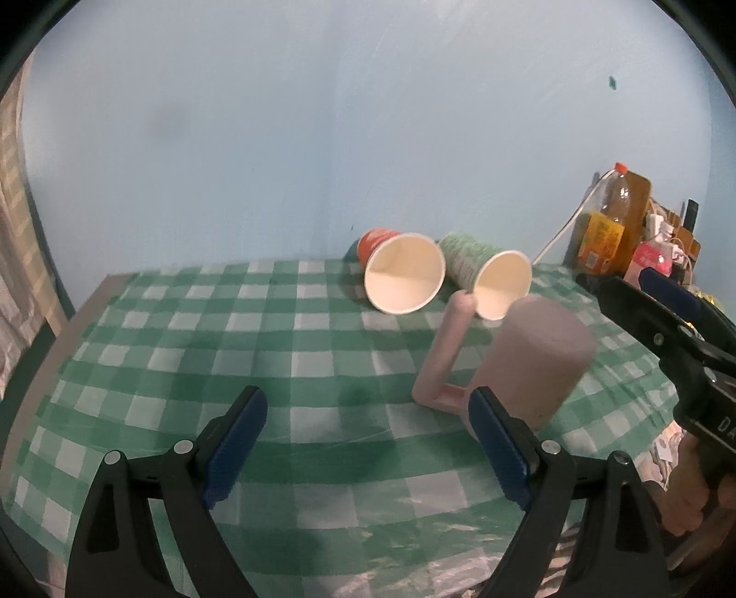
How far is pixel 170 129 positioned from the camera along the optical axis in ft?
0.770

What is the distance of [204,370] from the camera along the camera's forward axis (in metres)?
0.205

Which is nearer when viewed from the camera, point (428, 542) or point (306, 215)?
point (428, 542)

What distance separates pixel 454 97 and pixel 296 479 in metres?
0.446

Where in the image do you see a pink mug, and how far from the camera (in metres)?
[538,359], 0.132 metres

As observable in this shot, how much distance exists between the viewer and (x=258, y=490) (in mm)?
135

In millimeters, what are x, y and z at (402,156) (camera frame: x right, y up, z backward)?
(47, 201, -331)

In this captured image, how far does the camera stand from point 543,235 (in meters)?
0.455

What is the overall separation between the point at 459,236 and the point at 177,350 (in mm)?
354

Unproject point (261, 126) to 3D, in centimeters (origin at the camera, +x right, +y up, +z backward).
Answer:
(-12.6, 21.9, -27.0)

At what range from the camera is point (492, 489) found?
0.145 meters

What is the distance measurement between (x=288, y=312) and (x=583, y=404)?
317mm

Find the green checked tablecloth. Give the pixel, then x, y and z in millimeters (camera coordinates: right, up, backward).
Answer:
(229, 331), at (-130, -21, -248)

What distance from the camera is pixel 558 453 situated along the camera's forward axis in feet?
0.204

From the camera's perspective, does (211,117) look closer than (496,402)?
No

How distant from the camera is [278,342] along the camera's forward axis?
24.5 centimetres

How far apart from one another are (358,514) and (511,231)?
473 millimetres

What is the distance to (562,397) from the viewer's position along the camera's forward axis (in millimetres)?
136

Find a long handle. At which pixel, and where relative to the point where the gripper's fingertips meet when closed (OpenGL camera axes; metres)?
(444,349), offset (0.050, 0.009, -0.045)

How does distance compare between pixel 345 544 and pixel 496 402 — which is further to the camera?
pixel 345 544
